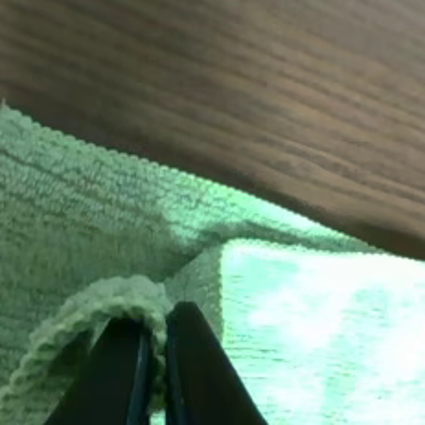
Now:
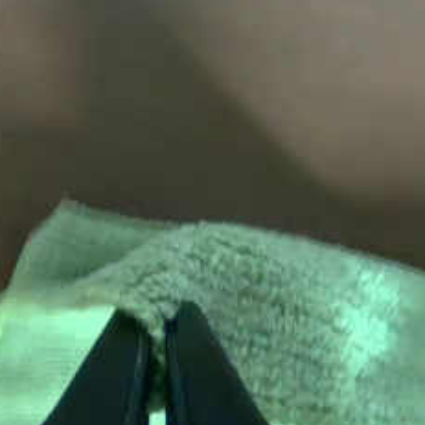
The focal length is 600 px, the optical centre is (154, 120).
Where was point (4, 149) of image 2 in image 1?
out of view
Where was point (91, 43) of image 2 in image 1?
out of view
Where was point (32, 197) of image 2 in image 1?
out of view
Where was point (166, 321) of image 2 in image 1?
on the gripper
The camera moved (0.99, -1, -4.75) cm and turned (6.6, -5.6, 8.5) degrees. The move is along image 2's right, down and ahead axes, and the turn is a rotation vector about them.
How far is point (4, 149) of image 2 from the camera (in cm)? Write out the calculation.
In image 1: out of view, so can't triangulate
Depth: about 20.1 cm
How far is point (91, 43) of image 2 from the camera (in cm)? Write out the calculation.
In image 1: out of view, so can't triangulate
Depth: about 22.1 cm
